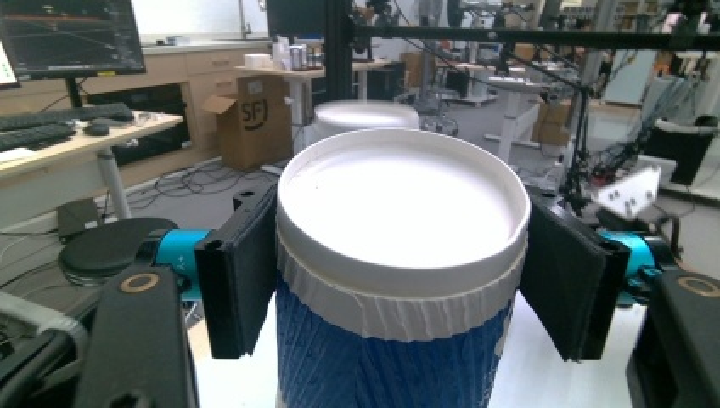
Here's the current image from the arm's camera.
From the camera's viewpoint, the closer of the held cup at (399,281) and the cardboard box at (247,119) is the held cup.
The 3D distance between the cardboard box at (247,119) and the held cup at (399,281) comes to 262 cm.
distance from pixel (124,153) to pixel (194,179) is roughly 44 cm
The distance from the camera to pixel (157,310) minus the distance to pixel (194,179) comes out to -245 cm.
